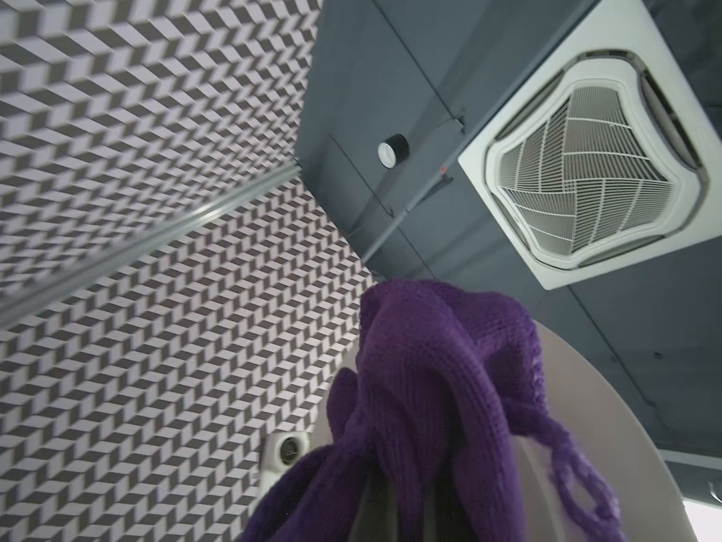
By what amount is the surface at (704, 320) deeper than the surface at (255, 422)? (in cm)
Answer: The gap is 38.9 cm.
Tell me the distance from the viewpoint to the surface at (100, 415). (in cm)
Answer: Looks like 59.5 cm.
Can you tell me which is farther away, the surface at (685, 328) or the surface at (488, 397)?
Answer: That would be the surface at (685, 328).
What's the depth of the surface at (68, 128) in this frame? (in cm)
Answer: Estimated at 38.8 cm.
Give the depth of the surface at (390, 493) relative to the camera. (in cm)
Answer: Depth: 6.4 cm.
